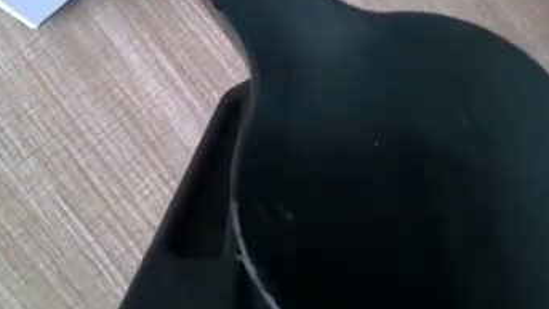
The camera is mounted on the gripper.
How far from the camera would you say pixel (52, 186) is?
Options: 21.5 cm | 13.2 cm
21.5 cm
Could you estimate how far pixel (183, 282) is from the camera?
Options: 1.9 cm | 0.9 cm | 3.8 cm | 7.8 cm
7.8 cm
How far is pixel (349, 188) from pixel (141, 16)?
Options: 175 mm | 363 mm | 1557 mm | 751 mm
175 mm
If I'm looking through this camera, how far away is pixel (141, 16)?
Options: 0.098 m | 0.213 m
0.213 m
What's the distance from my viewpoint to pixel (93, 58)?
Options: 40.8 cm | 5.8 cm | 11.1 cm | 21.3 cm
21.3 cm
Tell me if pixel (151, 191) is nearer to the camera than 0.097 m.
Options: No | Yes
No
